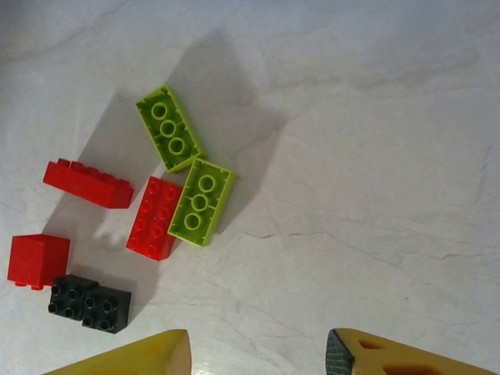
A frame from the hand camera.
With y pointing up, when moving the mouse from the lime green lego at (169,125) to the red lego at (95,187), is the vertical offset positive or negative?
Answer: Negative.
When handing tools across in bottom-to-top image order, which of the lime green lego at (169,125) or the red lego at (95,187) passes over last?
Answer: The lime green lego.
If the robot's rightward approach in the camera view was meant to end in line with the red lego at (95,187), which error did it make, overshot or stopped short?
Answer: Overshot.
